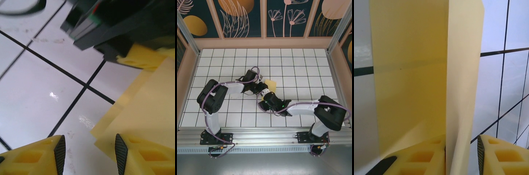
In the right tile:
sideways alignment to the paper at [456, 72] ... left by 0.6 cm
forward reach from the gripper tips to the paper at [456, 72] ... 2.4 cm
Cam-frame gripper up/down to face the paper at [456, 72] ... up
